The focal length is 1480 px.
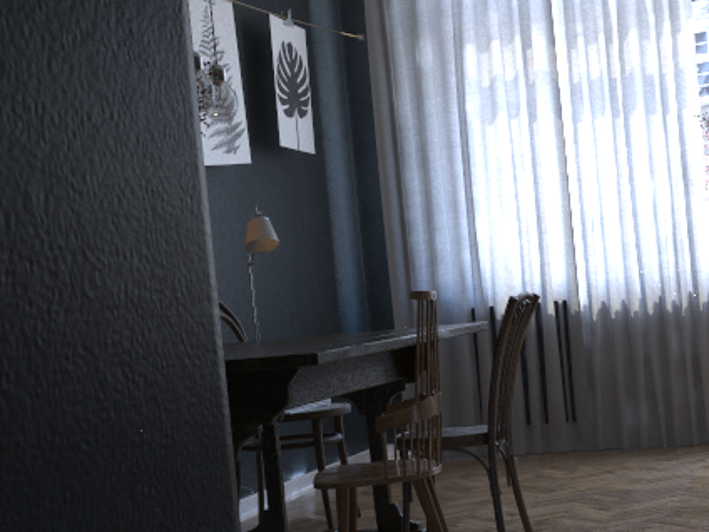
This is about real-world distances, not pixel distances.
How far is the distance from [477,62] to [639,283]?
134 centimetres

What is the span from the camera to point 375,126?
7417mm

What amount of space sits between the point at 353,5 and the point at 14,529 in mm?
6488

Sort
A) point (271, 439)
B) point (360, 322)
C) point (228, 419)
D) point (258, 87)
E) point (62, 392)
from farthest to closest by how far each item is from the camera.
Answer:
point (360, 322)
point (258, 87)
point (271, 439)
point (228, 419)
point (62, 392)

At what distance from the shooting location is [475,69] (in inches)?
287

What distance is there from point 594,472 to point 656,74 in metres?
1.95

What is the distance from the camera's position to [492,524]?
5.20 m

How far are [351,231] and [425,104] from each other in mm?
742

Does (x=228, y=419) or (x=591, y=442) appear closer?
(x=228, y=419)

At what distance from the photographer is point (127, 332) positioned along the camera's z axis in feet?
5.26

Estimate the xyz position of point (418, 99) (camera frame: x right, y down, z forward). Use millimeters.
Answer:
(321, -814, 7362)

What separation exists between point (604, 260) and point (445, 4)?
149 centimetres

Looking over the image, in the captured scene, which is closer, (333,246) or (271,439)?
(271,439)

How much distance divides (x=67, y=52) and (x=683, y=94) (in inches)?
223

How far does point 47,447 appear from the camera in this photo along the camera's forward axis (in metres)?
1.44

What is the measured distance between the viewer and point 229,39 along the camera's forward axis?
20.2 feet

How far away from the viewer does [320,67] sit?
737 centimetres

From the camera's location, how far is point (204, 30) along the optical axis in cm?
594

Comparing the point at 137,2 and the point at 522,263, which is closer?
the point at 137,2

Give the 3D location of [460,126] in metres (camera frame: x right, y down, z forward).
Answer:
(0.52, -0.68, 7.28)

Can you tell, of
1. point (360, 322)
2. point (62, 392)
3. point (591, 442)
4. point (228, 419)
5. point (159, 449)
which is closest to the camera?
point (62, 392)

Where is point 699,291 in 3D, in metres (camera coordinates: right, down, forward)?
(1.62, 0.12, 6.86)

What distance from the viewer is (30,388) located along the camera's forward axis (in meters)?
1.42
